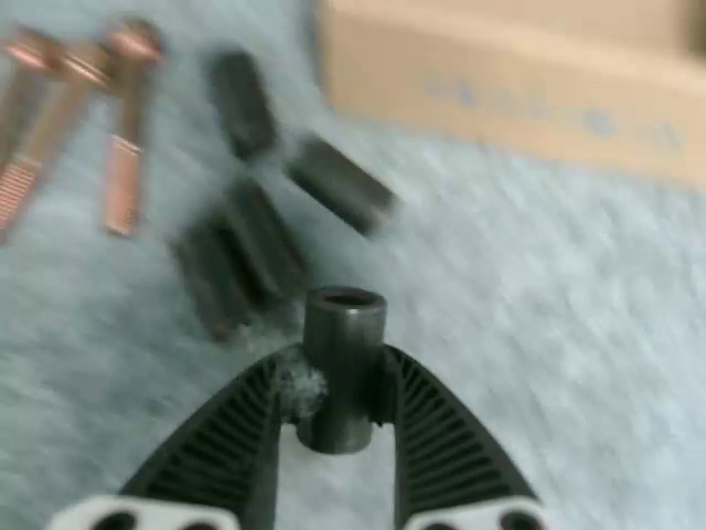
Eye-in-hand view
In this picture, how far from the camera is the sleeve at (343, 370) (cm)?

11.1

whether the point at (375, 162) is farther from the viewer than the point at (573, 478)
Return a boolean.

true

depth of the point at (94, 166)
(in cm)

16.8

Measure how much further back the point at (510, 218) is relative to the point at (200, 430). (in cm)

8.5

